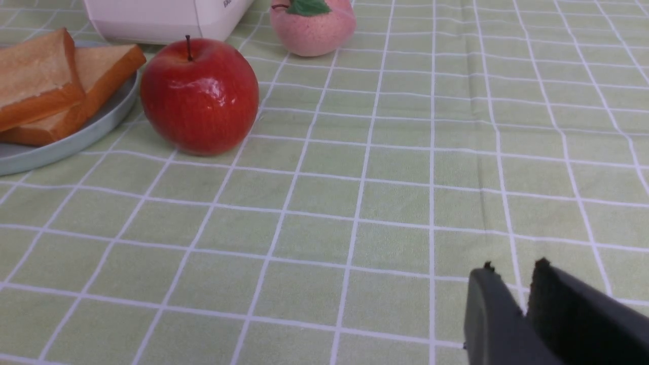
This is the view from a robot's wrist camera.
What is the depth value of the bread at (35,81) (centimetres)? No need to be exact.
approximately 34 centimetres
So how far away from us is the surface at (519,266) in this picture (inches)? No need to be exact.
approximately 10 inches
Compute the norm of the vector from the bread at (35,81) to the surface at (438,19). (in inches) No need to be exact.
approximately 15 inches
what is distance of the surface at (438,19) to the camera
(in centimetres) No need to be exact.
approximately 51 centimetres
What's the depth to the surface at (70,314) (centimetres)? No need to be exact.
approximately 25 centimetres
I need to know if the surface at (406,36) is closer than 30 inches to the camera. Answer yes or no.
yes
